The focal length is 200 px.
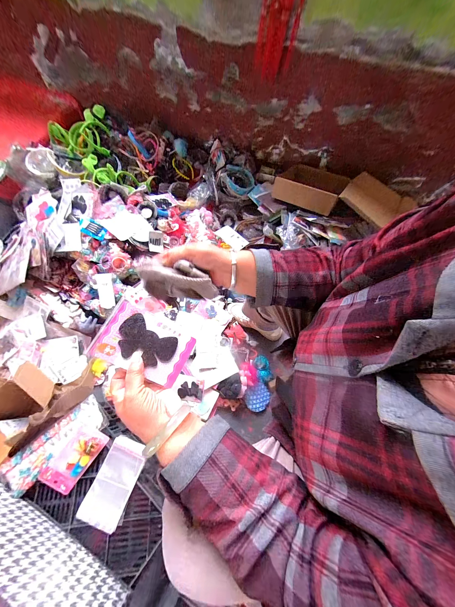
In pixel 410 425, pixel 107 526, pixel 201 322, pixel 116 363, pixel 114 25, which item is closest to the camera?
pixel 410 425

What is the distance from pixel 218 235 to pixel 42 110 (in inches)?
56.26

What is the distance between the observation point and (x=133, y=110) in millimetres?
1278

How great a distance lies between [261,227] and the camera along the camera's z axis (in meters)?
0.994

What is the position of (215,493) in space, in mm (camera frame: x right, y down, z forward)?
(-14, 208, 218)

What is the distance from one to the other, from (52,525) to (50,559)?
9.2cm

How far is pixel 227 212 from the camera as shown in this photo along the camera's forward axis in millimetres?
1095

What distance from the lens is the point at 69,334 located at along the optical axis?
77.0 centimetres

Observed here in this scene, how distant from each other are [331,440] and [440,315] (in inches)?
6.08

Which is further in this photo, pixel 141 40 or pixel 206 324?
pixel 141 40

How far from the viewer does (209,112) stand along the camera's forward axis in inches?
42.03

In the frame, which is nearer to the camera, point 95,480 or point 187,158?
point 95,480

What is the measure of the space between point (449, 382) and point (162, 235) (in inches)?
35.96

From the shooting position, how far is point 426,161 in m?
0.977

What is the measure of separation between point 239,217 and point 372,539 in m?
1.075

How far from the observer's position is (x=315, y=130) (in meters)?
1.005

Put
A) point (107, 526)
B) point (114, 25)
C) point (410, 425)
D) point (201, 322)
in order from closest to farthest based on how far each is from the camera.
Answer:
1. point (410, 425)
2. point (107, 526)
3. point (201, 322)
4. point (114, 25)

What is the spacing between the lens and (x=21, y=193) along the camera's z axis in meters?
0.928

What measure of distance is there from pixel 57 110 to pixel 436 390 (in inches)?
81.18

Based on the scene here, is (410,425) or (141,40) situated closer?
(410,425)

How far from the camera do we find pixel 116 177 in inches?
34.73

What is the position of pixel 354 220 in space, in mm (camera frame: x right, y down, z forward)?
(544, -355, 858)

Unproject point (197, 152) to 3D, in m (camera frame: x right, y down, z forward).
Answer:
(-0.180, -0.900, 1.185)
